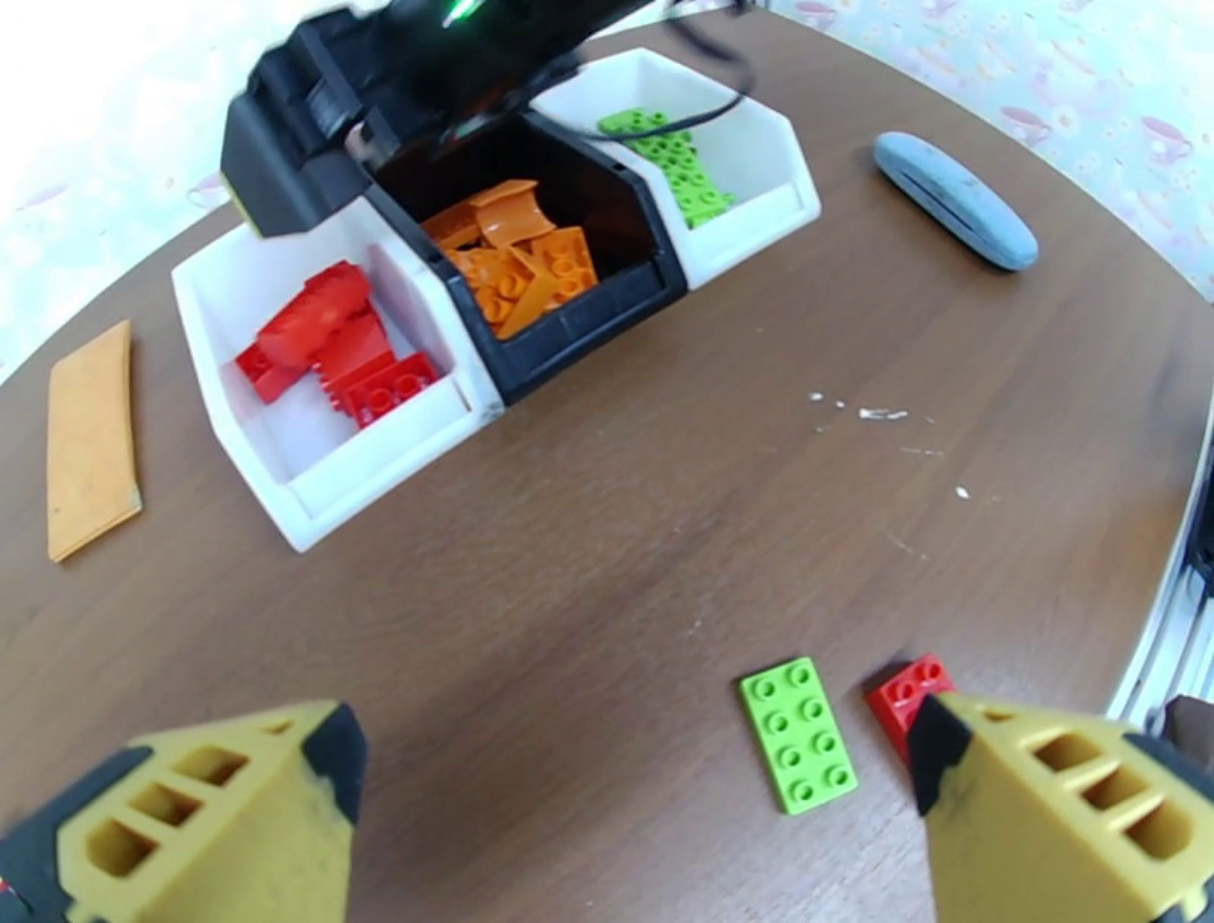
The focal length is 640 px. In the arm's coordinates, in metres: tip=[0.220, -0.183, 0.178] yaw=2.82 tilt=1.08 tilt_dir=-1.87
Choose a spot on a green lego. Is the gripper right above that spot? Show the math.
Green lego: at (797, 733)
Where the gripper would land: (639, 796)
Error right in the image ≈ 0.065 m
Error up in the image ≈ 0.023 m
Image right, in the arm's axes = (cos(yaw), sin(yaw)) = (cos(2.82), sin(2.82)) = (-0.949, 0.316)
Image up, in the arm's axes = (-sin(yaw), cos(yaw)) = (-0.316, -0.949)
Move = error right · image right + error up · image up = 0.065 · (-0.949, 0.316) + 0.023 · (-0.316, -0.949) = (-0.069, -0.001) m
Target = tip + move = (0.220, -0.183) + (-0.069, -0.001) = (0.151, -0.184) m
Length of the move = √((-0.069)² + (-0.001)²) = 0.069 m
Lined up (within 0.02 m)? 0.069 ≥ 0.02, so no
